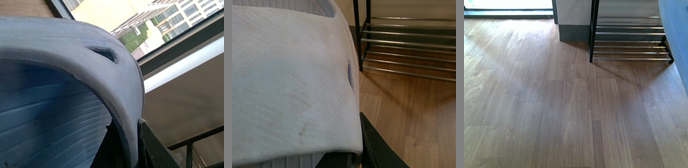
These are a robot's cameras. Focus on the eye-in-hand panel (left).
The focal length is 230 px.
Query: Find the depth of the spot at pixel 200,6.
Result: Its depth is about 40.4 in.
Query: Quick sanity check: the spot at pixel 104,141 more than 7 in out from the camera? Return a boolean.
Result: false
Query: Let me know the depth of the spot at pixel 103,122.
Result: 7.4 in, roughly.
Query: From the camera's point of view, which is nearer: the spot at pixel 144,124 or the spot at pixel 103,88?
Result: Pretty sure it's the spot at pixel 103,88.
